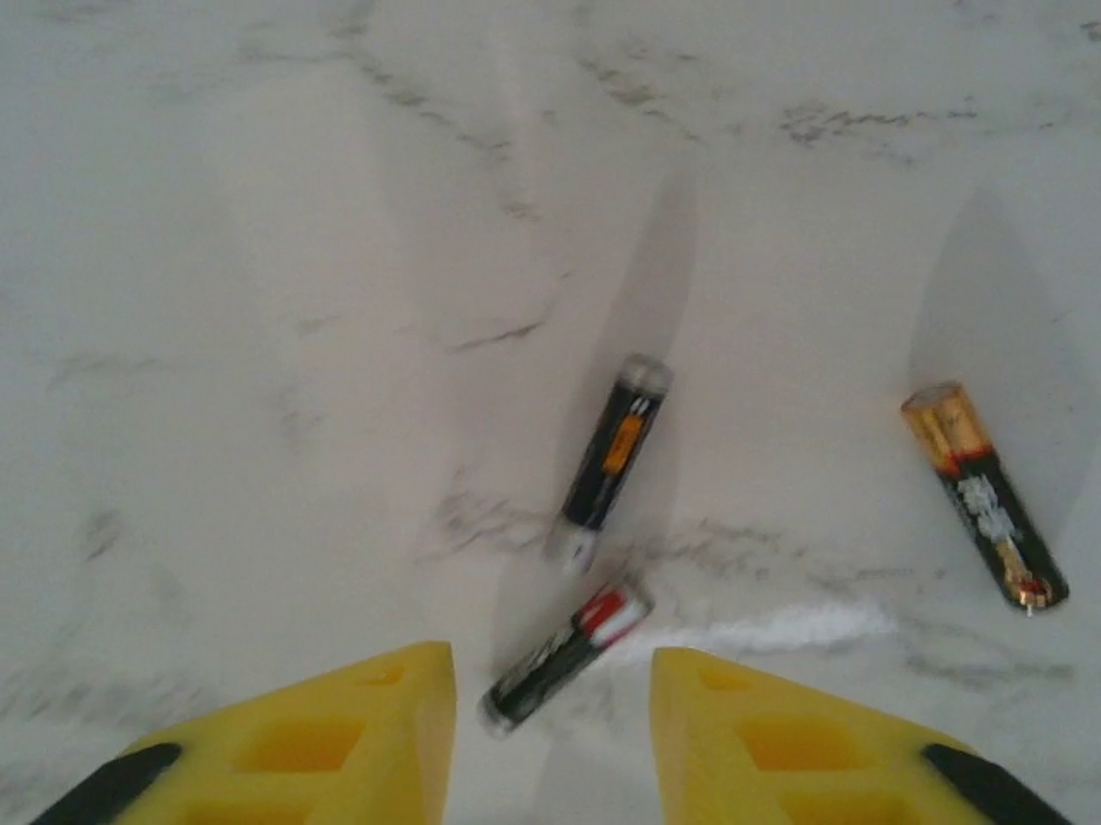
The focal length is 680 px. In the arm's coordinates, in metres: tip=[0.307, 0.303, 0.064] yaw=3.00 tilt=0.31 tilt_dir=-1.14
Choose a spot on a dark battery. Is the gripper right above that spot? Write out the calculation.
Dark battery: at (621, 605)
Going straight down, the gripper lands at: (590, 571)
Offset right in the picture ~ 0.007 m
Offset up in the picture ~ -0.005 m
Picture right, in the arm's axes = (cos(yaw), sin(yaw)) = (cos(3.00), sin(3.00)) = (-0.990, 0.141)
Picture up, in the arm's axes = (-sin(yaw), cos(yaw)) = (-0.141, -0.990)
Move = offset right * picture right + offset up * picture up = 0.007 * (-0.990, 0.141) + (-0.005) * (-0.141, -0.990) = (-0.006, 0.006) m
Goal = tip + move = (0.307, 0.303) + (-0.006, 0.006) = (0.301, 0.309) m
Length of the move = sqrt((-0.006)**2 + 0.006**2) = 0.008 m
Lined up (within 0.02 m)? 0.008 < 0.02, so yes
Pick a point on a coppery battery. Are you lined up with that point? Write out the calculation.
Coppery battery: at (941, 416)
Going straight down, the gripper lands at: (590, 571)
Offset right in the picture ~ 0.060 m
Offset up in the picture ~ 0.033 m
Picture right, in the arm's axes = (cos(yaw), sin(yaw)) = (cos(3.00), sin(3.00)) = (-0.990, 0.141)
Picture up, in the arm's axes = (-sin(yaw), cos(yaw)) = (-0.141, -0.990)
Move = offset right * picture right + offset up * picture up = 0.060 * (-0.990, 0.141) + 0.033 * (-0.141, -0.990) = (-0.064, -0.024) m
Goal = tip + move = (0.307, 0.303) + (-0.064, -0.024) = (0.243, 0.279) m
Length of the move = sqrt((-0.064)**2 + (-0.024)**2) = 0.068 m
Lined up (within 0.02 m)? 0.068 >= 0.02, so no
